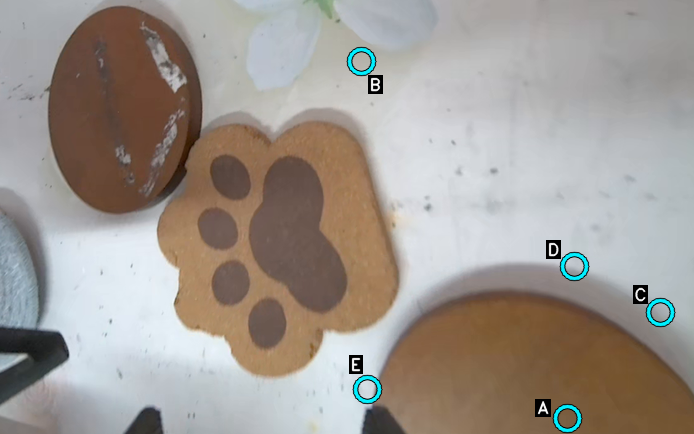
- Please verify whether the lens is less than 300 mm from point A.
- Yes.
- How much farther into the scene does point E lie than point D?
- ~26 mm.
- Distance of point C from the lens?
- ~168 mm.
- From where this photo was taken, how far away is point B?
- ~184 mm.
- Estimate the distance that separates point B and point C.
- ~136 mm.
